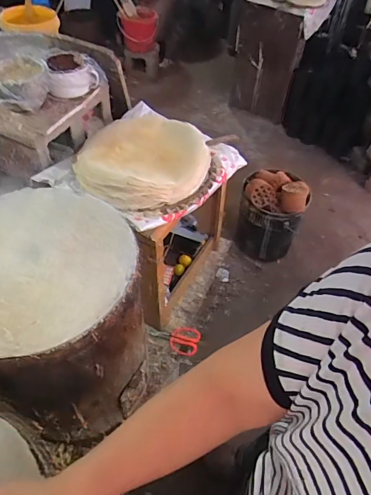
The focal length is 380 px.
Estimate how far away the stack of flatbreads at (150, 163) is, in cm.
114.7
